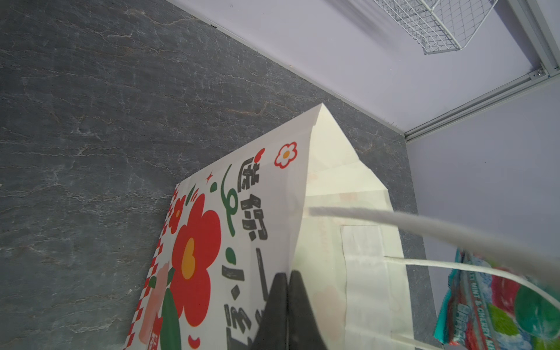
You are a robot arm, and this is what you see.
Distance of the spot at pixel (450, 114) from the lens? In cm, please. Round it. 72
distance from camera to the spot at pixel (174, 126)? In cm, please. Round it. 35
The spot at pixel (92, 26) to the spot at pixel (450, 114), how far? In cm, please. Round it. 101
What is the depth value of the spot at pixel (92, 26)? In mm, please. 331
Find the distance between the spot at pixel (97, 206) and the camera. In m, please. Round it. 0.27
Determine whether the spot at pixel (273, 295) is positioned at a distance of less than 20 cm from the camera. yes
